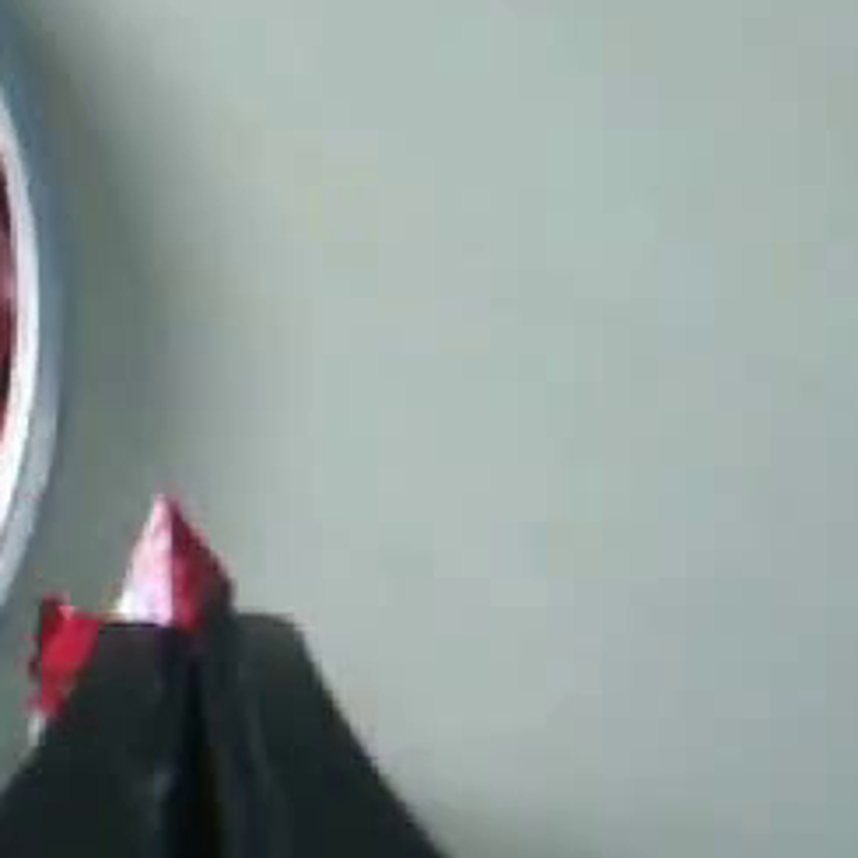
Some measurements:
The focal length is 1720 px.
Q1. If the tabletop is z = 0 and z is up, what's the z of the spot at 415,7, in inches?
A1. 0.0 in

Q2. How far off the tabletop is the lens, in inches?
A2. 12.4 in

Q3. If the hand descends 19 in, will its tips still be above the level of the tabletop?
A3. nope

